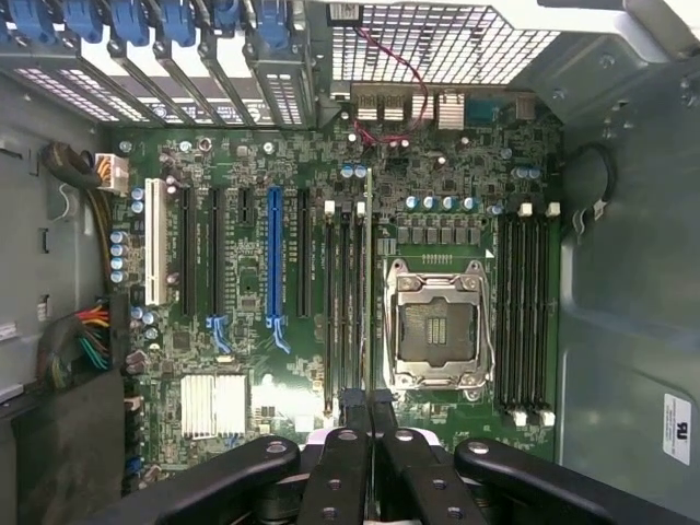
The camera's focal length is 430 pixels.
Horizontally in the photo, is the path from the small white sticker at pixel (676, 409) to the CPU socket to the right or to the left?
left
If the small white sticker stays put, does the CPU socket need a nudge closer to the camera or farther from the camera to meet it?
closer
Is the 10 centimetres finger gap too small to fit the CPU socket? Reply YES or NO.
NO
